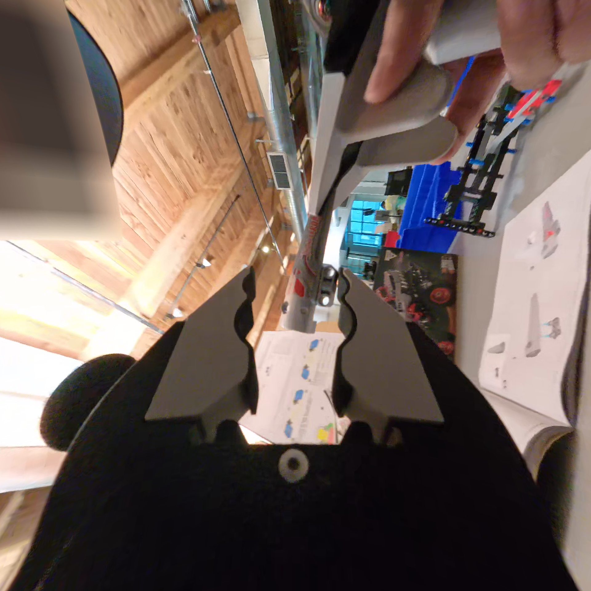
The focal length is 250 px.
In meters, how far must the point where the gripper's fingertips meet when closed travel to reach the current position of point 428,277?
0.392

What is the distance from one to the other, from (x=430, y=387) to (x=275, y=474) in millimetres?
48

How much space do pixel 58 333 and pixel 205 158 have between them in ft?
8.859

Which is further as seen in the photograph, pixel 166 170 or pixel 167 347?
pixel 166 170

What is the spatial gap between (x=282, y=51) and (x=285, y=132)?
1.889 metres

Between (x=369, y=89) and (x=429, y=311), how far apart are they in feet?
1.283

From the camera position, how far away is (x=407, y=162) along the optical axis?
0.438 ft

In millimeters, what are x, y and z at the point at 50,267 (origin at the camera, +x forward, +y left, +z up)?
(1634, 1614, 188)

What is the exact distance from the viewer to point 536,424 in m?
0.166

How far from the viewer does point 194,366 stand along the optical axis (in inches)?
2.98

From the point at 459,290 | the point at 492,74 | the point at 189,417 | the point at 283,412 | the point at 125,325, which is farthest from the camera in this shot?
the point at 125,325

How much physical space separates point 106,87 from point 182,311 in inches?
148.73

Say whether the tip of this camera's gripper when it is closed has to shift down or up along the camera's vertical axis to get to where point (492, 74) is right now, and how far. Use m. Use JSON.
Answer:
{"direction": "up", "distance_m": 0.102}

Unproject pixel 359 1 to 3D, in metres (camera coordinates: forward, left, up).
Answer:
(0.106, -0.027, 0.126)

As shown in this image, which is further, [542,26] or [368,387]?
[542,26]

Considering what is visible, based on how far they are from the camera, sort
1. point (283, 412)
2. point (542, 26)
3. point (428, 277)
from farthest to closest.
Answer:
1. point (283, 412)
2. point (428, 277)
3. point (542, 26)

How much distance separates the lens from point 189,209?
325.3 cm

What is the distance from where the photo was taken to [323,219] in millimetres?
144

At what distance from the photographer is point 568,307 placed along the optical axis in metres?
0.173

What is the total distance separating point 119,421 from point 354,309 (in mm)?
82

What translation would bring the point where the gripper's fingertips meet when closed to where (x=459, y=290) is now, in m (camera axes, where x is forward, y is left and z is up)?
(0.270, -0.279, -0.006)

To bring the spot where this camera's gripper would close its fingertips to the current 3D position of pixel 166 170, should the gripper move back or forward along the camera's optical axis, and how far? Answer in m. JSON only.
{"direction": "forward", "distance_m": 2.759}

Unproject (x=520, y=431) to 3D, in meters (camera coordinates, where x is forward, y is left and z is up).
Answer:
(0.169, -0.153, -0.093)

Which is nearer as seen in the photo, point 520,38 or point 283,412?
point 520,38

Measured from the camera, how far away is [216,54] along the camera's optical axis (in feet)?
10.736

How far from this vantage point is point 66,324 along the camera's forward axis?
2.263 m

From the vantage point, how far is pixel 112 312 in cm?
260.3
